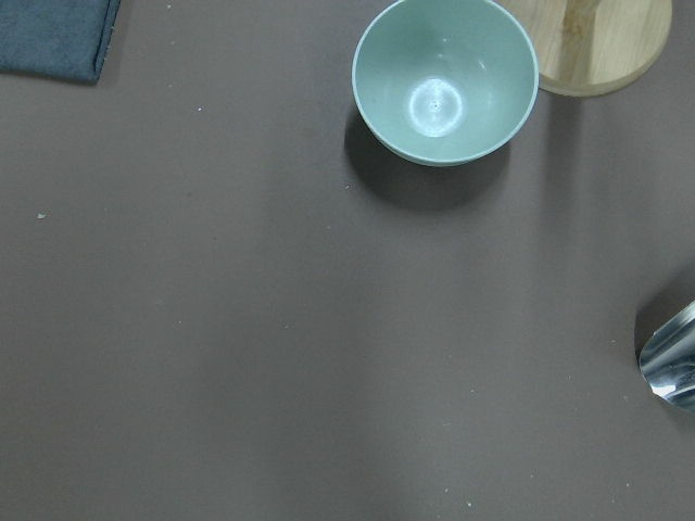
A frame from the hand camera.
Camera distance of the point at (586, 179) in centimetres?
About 40.5 centimeters.
Tell me the distance from the camera to the point at (109, 356). (in centimetres)
About 40.7 centimeters.
What depth would a depth sensor at the camera report for the point at (540, 182) in centimetres?
About 40.7 centimeters.
What's the range from the camera to the point at (543, 341) in centimetres?
About 39.0 centimeters.
Distance of the point at (433, 207) from the lens in centimetres?
About 40.9 centimeters.
